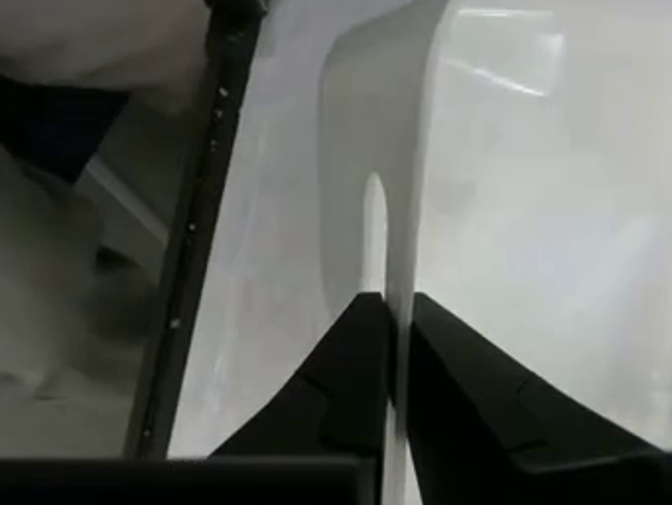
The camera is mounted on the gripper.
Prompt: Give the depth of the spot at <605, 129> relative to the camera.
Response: ~0.19 m

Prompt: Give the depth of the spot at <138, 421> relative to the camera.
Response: ~0.29 m

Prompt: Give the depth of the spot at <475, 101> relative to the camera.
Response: ~0.17 m

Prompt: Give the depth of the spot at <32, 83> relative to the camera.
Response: ~0.52 m

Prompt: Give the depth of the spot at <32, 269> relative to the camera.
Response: ~0.51 m

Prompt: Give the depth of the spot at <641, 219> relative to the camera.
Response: ~0.20 m

